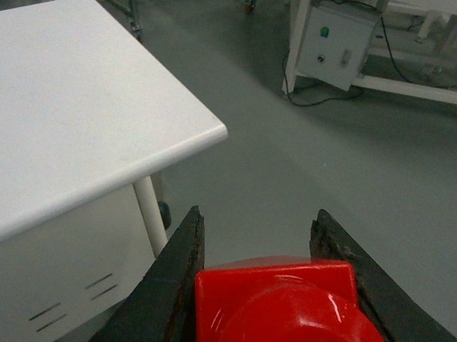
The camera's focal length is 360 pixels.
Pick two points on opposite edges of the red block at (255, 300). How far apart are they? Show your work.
Real size ≈ 3.1 cm
Edge pixels: (195, 300), (358, 300)
Apparent size = 358 − 195 = 163 px
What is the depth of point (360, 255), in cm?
7.7
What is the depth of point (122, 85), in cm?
49.9
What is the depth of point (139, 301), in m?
0.065
